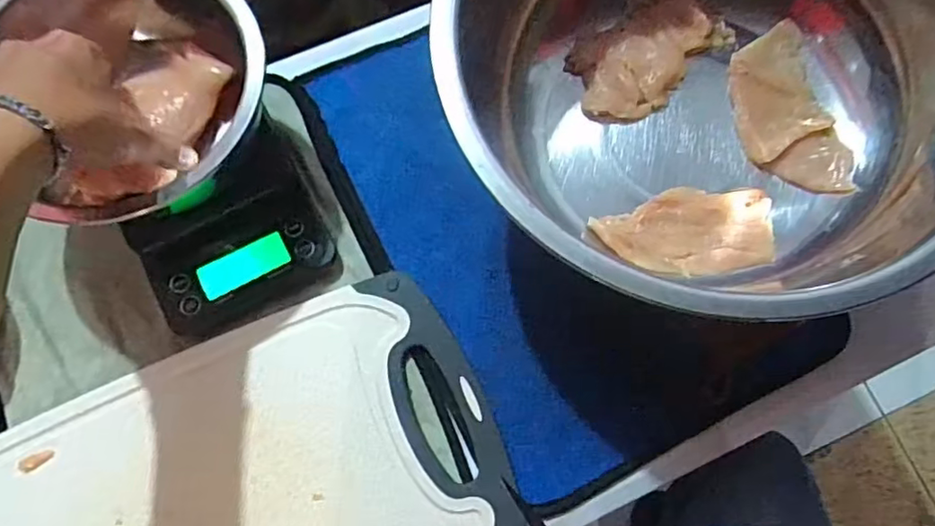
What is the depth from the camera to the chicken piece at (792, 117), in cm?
48.4
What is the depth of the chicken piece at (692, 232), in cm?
45.9
